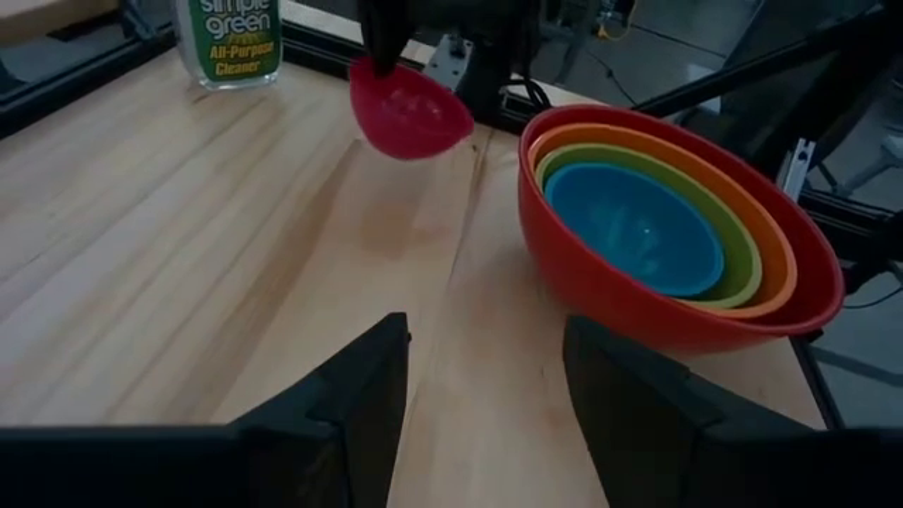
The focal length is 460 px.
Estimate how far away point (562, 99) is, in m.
0.68
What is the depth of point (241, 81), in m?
0.50
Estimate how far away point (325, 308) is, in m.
0.34
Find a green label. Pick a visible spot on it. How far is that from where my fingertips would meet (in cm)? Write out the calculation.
Where the fingertips would meet: at (497, 338), depth ≈ 11.0 cm
Green label: at (226, 41), depth ≈ 46.7 cm
Ahead = object depth - fingertip depth = 46.7 - 11.0 = 35.7 cm
Right of the fingertips ≈ -24.6 cm
Down from the fingertips ≈ -24.3 cm
Distance = √(ahead² + right² + down²) = √(35.7² + (-24.6)² + (-24.3)²) = 49.7 cm
